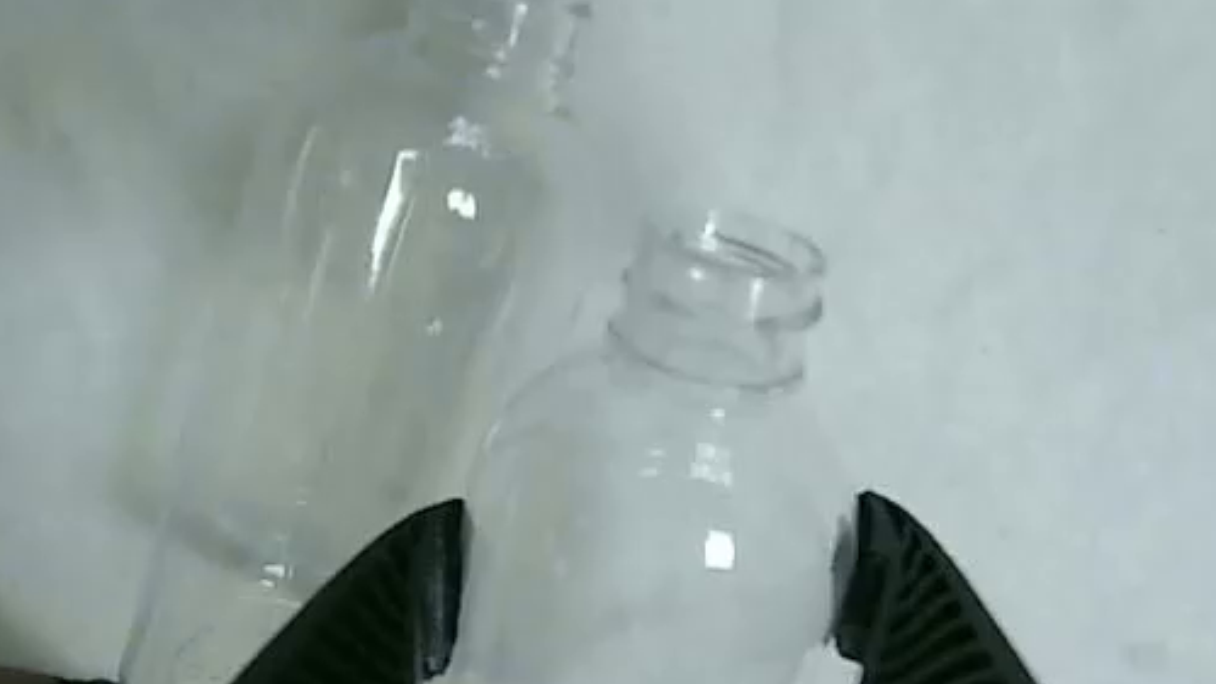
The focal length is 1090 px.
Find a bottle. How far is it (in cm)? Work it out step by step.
Location: (395, 193)
Edges: (220, 306), (480, 376)
Span in pixels = sqrt((480 - 220)^2 + (376 - 306)^2) = 269 px
Real span ≈ 4.0 cm
Depth = focal length * real span / span in pixels = 1090 * 4.0 / 269 = 16.2 cm
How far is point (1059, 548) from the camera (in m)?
0.196
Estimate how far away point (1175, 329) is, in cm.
18.0
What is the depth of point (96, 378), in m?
0.172
